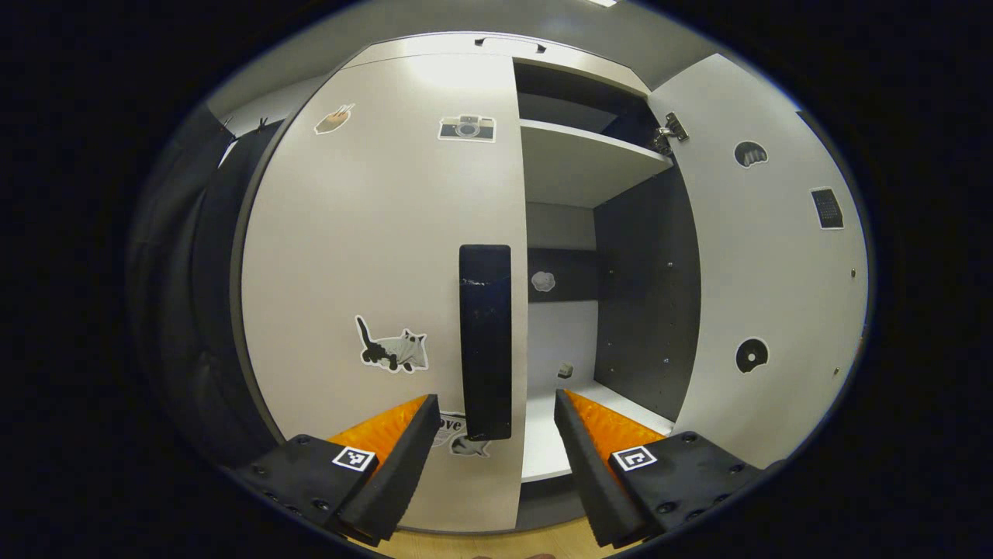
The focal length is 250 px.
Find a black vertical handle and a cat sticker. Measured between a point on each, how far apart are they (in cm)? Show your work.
Black vertical handle: at (484, 258), depth ≈ 13.8 cm
Cat sticker: at (394, 354), depth ≈ 16.4 cm
Offset across the image ≈ 10.1 cm
Depth offset = 16.4 − 13.8 = 2.6 cm
Distance = √(offset across the image² + depth offset²) = √(10.1² + 2.6²) = 10.4 cm
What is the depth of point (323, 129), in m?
0.16
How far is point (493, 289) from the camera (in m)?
0.14
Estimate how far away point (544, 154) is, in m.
0.28
